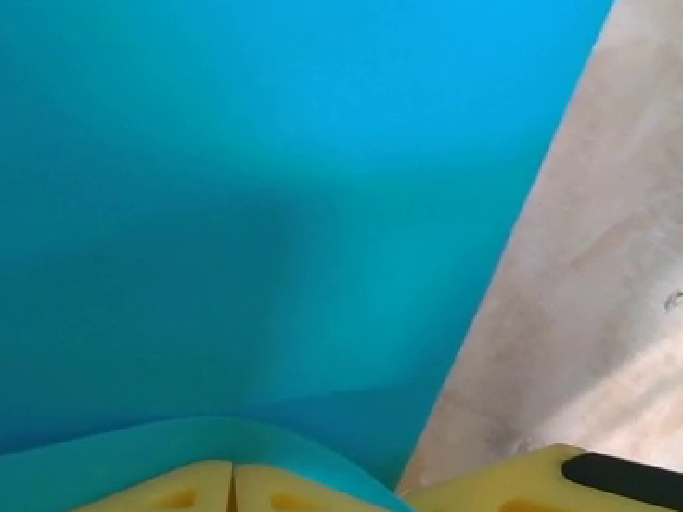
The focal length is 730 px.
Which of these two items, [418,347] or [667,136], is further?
[667,136]

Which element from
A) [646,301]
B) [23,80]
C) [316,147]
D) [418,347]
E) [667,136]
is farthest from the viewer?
[646,301]

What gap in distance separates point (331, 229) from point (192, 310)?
21 mm

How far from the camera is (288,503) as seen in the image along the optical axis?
0.266 feet

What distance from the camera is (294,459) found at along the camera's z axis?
0.101 m

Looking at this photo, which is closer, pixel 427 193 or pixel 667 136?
pixel 427 193

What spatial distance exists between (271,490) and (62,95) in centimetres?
4.8

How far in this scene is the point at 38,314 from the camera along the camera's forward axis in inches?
2.72

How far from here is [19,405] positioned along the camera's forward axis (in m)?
0.072

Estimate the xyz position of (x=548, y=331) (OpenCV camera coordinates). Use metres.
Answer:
(0.038, 0.014, 0.144)

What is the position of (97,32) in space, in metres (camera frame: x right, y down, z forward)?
(-0.022, -0.020, 0.062)

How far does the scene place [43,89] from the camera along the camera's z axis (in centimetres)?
6.0

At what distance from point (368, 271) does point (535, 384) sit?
0.211 feet

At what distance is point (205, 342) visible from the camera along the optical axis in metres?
0.085

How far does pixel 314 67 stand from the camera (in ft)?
0.262

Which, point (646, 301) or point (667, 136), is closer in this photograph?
point (667, 136)

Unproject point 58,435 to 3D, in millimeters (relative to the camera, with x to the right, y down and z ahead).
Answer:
(-31, 20, 77)

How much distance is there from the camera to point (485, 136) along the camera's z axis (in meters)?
0.106

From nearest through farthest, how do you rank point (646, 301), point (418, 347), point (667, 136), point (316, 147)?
point (316, 147) < point (418, 347) < point (667, 136) < point (646, 301)

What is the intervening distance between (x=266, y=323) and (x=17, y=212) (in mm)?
36

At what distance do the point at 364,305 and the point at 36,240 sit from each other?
0.162ft

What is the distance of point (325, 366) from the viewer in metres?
0.102
